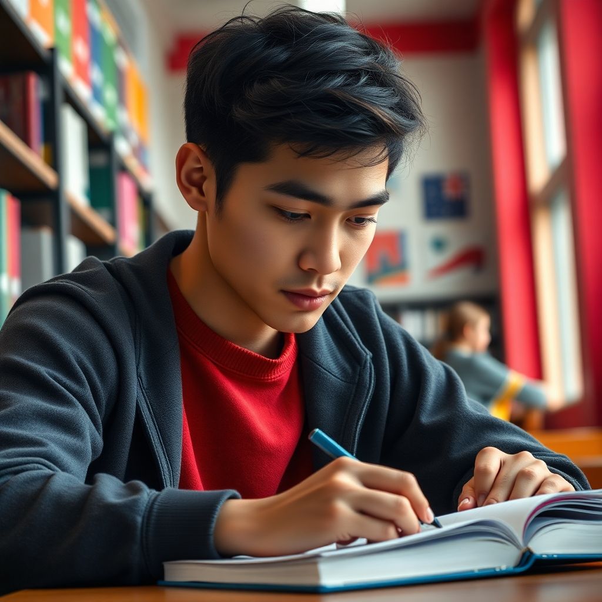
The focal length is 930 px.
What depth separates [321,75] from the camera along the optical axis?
1109 mm

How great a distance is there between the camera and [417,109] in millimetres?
1226

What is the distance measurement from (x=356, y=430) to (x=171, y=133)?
6362mm

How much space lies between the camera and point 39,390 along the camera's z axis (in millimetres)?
960

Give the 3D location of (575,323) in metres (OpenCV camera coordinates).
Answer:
(1.73, 0.14, 5.84)

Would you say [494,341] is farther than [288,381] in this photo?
Yes

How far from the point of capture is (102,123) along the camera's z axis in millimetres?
3279

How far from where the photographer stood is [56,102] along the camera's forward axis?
256 cm

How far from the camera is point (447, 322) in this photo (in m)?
5.41

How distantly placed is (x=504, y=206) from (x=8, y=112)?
4.90m

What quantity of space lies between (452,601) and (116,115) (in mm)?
3583

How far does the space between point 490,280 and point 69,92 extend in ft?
16.2

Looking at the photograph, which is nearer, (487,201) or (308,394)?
(308,394)

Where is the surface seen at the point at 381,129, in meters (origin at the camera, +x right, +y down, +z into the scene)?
(0.10, -0.20, 1.10)

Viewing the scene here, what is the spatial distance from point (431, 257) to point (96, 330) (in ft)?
20.6

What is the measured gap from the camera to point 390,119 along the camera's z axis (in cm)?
111

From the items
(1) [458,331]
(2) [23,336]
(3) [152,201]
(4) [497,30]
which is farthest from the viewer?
(4) [497,30]

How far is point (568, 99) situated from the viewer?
4.80m

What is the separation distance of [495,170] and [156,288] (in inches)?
234

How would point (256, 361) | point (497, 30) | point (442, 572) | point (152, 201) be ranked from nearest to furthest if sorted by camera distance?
1. point (442, 572)
2. point (256, 361)
3. point (152, 201)
4. point (497, 30)

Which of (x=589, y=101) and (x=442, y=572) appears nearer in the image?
(x=442, y=572)

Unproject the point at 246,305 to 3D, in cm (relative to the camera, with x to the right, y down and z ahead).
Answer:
(-8, 1, 128)

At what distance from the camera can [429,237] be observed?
23.9ft
